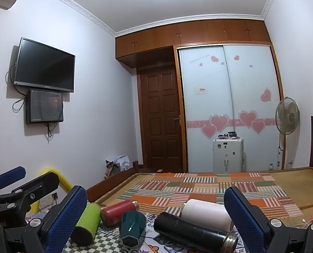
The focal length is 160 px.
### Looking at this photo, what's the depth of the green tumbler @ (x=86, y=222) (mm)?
Looks like 343 mm.

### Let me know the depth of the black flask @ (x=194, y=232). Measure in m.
Maybe 0.294 m.

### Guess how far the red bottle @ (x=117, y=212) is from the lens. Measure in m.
About 0.434 m from the camera.

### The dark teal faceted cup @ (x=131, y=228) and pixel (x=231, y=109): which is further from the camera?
It would be pixel (x=231, y=109).

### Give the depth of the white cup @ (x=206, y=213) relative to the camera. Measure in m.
Close to 0.344 m.

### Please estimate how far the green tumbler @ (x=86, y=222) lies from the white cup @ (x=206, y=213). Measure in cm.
About 30.7 cm, straight-line.

